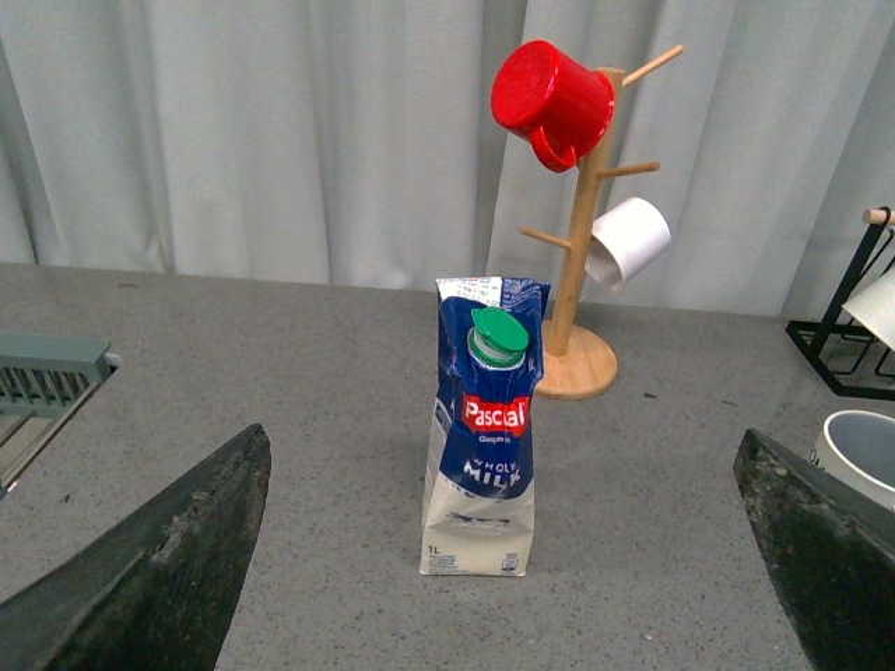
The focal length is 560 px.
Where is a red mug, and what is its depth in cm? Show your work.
Location: (551, 101)
Opposite edges: (507, 58), (597, 142)
Apparent size = √((597 − 507)² + (142 − 58)²) = 123 px
Real size ≈ 9.3 cm
Distance = focal length × real size / apparent size = 560 × 9.3 / 123 = 42.3 cm
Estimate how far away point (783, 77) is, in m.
0.564
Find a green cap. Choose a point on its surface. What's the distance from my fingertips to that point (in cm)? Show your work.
Where the fingertips would meet: pixel (503, 445), depth ≈ 10.2 cm
Green cap: pixel (498, 338), depth ≈ 28.6 cm
Ahead = object depth − fingertip depth = 28.6 − 10.2 = 18.4 cm
Right of the fingertips ≈ 1.6 cm
Down from the fingertips ≈ -2.1 cm
Distance = √(ahead² + right² + down²) = √(18.4² + 1.6² + (-2.1)²) = 18.6 cm
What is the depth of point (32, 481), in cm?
43.6
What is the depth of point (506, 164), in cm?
60.8
